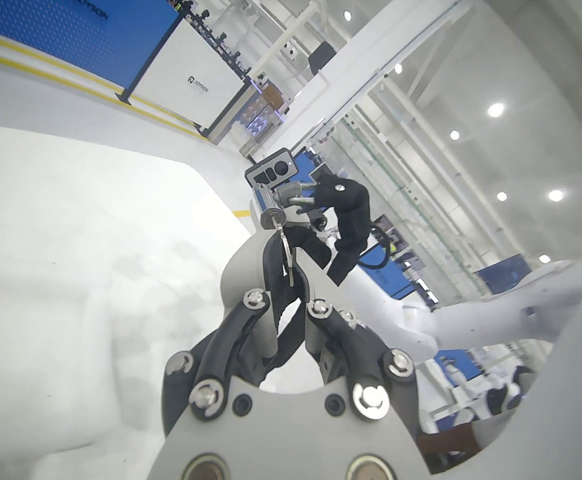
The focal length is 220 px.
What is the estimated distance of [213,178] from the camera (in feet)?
8.950

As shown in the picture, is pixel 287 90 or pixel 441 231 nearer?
pixel 287 90

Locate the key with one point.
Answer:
[287, 253]

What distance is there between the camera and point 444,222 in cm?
501.9

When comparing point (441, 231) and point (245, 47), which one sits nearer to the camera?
point (245, 47)

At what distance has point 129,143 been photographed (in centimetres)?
185.0

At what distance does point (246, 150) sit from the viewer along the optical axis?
413.4 cm

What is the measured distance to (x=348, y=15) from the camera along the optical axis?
406.4cm

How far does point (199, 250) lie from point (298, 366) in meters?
0.338

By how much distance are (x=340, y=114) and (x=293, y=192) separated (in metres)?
4.258

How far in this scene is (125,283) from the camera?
29.7cm

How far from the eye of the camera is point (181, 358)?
73mm

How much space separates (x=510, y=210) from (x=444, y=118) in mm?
2188

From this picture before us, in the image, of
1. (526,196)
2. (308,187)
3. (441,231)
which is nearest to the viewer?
(308,187)

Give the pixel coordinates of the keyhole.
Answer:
(272,221)

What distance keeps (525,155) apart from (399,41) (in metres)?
2.687

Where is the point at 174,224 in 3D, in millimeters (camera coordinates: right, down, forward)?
(-247, -33, 464)

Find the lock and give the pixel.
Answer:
(268, 202)

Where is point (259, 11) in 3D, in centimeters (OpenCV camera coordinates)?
(-62.3, -451.6, 422.3)

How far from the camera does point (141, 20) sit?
70.65 inches
